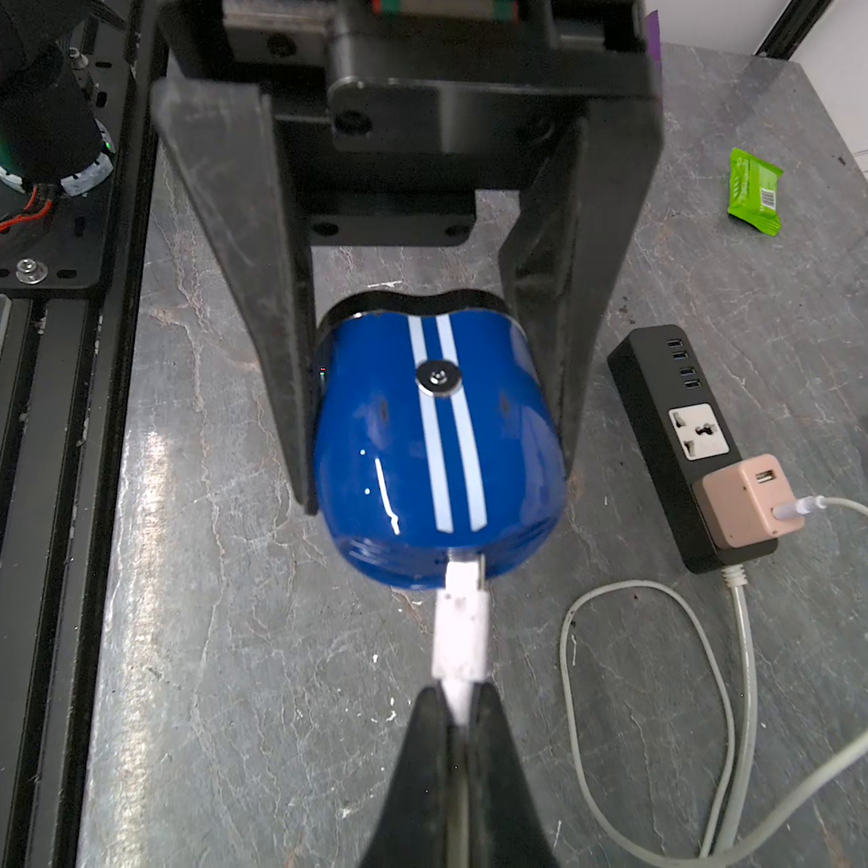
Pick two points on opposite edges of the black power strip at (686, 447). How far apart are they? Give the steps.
Actual span ≈ 5.9 cm
Opposite edges: (646, 465), (729, 430)
Span in pixels = sqrt((729 - 646)^2 + (465 - 430)^2) = 90 px
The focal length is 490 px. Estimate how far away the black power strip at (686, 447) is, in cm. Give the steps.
Depth = focal length * actual span / span in pixels = 490 * 5.9 / 90 = 32.1 cm
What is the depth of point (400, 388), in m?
0.101
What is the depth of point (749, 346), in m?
0.404
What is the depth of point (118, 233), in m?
0.323
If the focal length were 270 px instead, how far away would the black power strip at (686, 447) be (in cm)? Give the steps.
Depth = focal length * actual span / span in pixels = 270 * 5.9 / 90 = 17.7 cm
